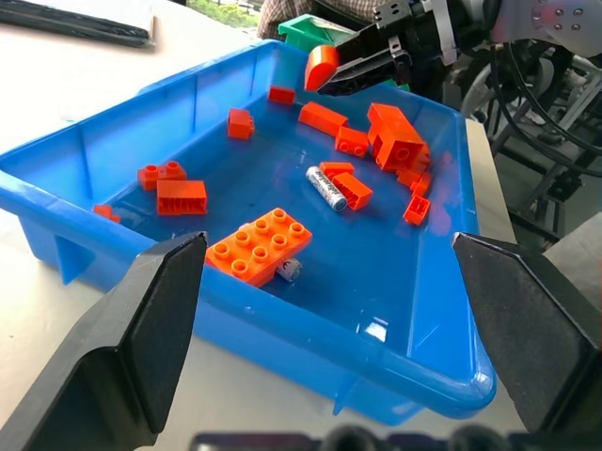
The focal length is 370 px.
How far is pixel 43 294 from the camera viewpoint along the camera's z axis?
17.9 cm

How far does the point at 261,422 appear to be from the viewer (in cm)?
16.3

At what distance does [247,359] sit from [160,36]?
50.1cm

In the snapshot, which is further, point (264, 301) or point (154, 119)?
point (154, 119)

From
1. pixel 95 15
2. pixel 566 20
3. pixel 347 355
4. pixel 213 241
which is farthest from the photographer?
pixel 95 15

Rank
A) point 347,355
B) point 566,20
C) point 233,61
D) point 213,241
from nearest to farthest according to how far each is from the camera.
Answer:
1. point 347,355
2. point 213,241
3. point 566,20
4. point 233,61

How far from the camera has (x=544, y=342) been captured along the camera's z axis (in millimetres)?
68

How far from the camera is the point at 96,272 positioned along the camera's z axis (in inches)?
7.03

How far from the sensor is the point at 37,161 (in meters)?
0.174

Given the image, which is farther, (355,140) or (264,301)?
(355,140)

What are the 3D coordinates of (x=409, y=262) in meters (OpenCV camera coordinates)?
(0.079, 0.028, 0.269)

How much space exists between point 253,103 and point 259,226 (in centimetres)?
23.2

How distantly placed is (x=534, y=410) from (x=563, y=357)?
0.014 meters

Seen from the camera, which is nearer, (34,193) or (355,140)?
(34,193)

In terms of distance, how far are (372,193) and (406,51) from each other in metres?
0.120

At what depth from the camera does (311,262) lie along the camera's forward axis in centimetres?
24.3

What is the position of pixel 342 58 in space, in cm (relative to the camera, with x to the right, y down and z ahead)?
(4.0, -15.5, 35.0)

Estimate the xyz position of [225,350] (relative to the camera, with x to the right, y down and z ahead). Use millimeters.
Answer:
(-37, 63, 183)

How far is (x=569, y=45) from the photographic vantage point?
11.31 inches

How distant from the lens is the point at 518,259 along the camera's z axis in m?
0.077

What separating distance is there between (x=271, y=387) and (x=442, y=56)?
28.6 centimetres

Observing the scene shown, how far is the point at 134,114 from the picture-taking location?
0.757 ft

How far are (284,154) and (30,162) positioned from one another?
20.6 centimetres
